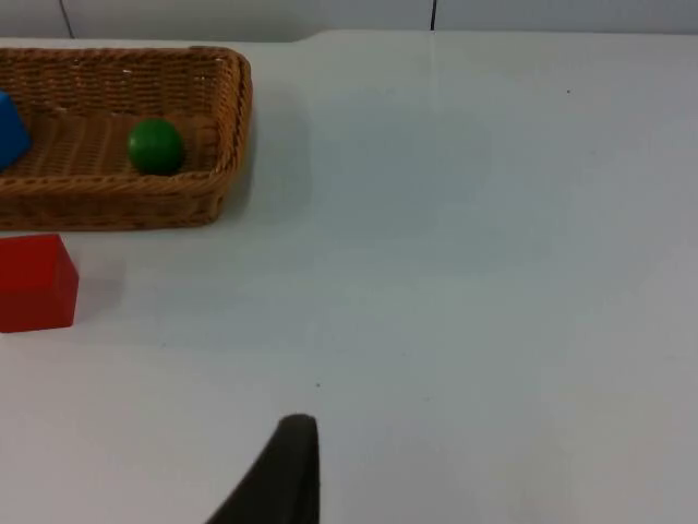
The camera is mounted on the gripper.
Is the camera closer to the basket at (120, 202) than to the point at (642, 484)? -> no
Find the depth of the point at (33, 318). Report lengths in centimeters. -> 46 cm
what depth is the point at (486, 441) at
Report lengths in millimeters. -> 428 mm
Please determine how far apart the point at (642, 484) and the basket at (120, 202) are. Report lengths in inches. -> 16 in
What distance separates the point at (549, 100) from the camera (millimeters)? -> 668 mm
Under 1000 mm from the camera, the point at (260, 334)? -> yes
